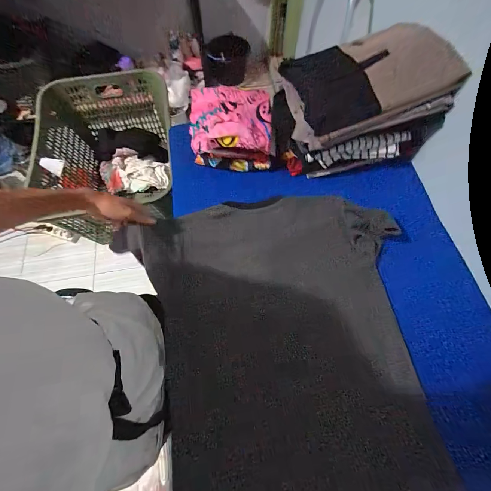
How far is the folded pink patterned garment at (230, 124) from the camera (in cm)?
62.8
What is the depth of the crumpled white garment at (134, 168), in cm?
101.7
